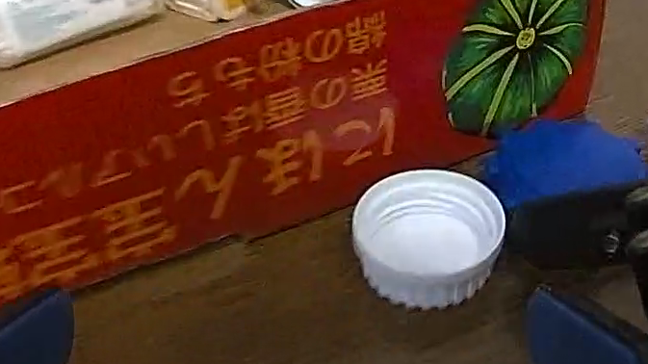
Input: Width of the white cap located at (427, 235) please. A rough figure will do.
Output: 39 millimetres
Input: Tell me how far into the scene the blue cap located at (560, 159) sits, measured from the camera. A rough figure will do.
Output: 198 millimetres
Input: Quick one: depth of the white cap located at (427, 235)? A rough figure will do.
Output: 184 millimetres
